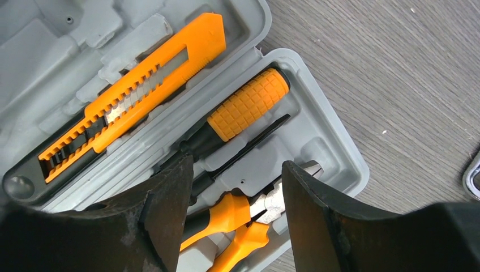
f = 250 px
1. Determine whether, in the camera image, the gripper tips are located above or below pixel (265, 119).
below
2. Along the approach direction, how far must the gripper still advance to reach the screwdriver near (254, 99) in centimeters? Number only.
2.8
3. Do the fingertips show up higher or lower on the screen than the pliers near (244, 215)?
higher
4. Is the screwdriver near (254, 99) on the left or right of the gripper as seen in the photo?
right
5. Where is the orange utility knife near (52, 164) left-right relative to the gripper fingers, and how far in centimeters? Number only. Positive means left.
10.5
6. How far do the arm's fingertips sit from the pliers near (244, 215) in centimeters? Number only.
3.9
